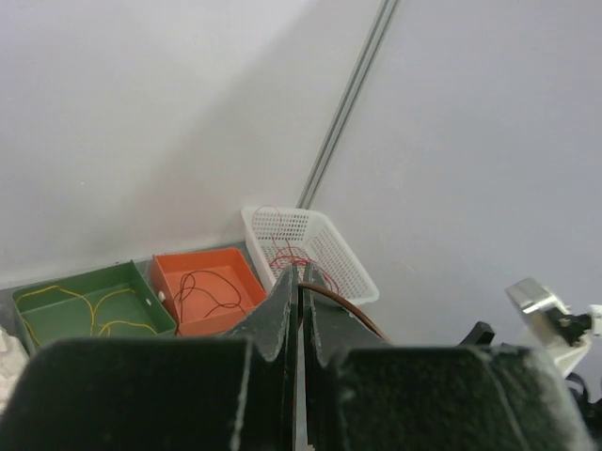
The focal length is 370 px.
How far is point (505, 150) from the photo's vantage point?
0.71 meters

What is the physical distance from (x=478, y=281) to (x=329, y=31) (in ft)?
2.03

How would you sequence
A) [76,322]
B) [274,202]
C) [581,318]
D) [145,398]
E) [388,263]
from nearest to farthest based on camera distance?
[145,398] < [581,318] < [76,322] < [388,263] < [274,202]

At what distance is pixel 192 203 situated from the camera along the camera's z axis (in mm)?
846

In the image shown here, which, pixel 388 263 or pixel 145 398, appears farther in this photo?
pixel 388 263

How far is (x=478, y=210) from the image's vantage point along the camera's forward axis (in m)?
0.76

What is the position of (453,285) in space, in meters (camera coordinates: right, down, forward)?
(0.327, 0.129, 0.813)

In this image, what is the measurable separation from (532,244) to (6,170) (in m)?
0.91

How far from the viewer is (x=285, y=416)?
0.06 meters

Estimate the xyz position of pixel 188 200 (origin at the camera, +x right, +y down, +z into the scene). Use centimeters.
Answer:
(-26.6, -6.0, 83.3)

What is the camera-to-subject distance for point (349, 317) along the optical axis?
0.291ft

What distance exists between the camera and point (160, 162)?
72.6 centimetres

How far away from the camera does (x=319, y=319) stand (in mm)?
89

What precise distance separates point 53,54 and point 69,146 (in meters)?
0.14

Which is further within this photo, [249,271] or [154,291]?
[249,271]

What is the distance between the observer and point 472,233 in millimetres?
771

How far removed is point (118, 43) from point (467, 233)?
2.391 feet
